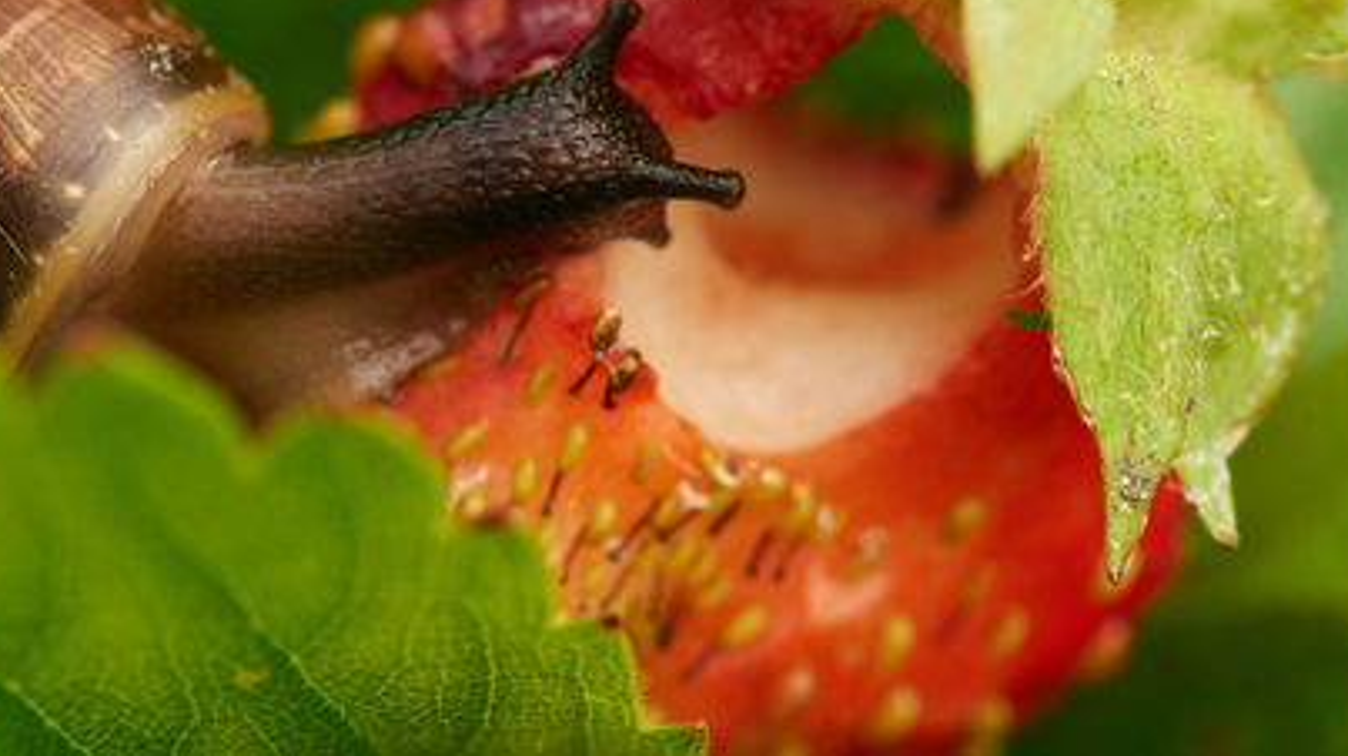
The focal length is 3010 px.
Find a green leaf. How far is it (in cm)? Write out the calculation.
Location: (1172, 269)
Opposite edges: (1125, 556), (1172, 61)
Apparent size = √((1172 − 1125)² + (556 − 61)²) = 497 px
Real size ≈ 1.3 cm
Distance = focal length × real size / apparent size = 3010 × 1.3 / 497 = 7.9 cm
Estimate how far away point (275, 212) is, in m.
0.095
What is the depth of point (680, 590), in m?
0.087
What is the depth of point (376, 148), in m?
0.093
